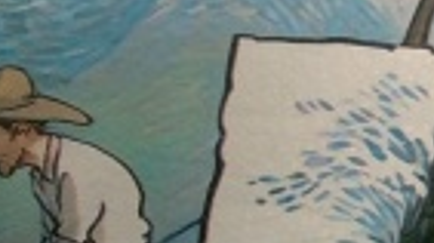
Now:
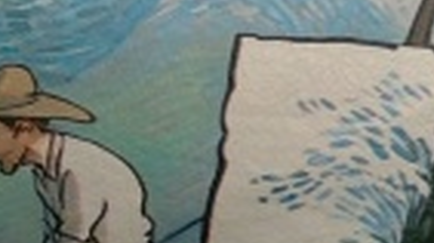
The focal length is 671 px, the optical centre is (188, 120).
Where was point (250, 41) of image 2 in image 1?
moved
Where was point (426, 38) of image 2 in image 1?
moved
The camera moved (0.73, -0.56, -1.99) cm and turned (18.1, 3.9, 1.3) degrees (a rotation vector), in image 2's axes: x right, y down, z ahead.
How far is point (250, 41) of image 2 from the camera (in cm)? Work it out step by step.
Same point in image 1: it moved, so can't triangulate
Estimated depth ≈ 8.1 cm
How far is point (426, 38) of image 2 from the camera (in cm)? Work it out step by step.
Same point in image 1: it moved, so can't triangulate
Estimated depth ≈ 8.2 cm
